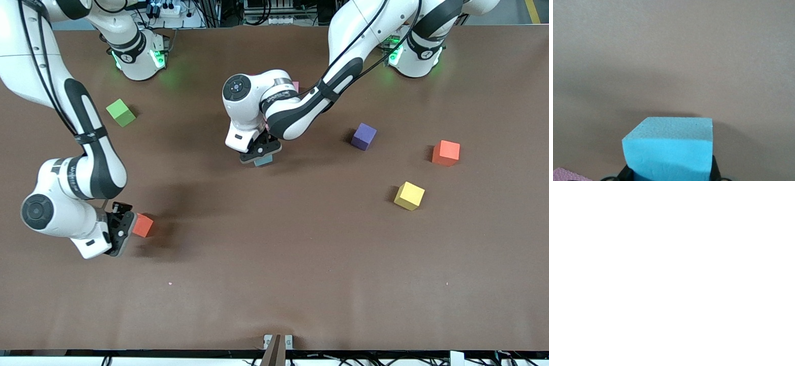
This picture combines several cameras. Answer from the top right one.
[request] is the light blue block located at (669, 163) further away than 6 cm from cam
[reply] Yes
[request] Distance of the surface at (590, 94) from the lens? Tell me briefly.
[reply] About 21.4 cm.
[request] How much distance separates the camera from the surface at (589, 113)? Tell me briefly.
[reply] Looks like 21.6 cm.
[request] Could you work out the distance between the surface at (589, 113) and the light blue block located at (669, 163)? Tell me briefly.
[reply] Approximately 13.0 cm.
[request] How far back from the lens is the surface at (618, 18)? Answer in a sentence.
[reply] The depth is 20.1 cm.
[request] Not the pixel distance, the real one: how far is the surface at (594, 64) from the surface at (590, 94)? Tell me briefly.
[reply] Just about 3.2 cm.
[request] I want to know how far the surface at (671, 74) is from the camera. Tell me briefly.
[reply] Depth: 19.8 cm.
